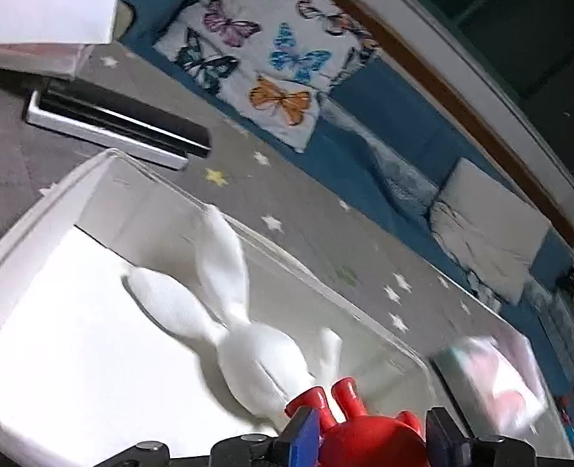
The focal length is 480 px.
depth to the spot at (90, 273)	292 mm
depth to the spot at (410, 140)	1969 mm
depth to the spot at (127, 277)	302 mm
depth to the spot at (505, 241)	2005 mm
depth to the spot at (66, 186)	234 mm
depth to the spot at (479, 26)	2397 mm
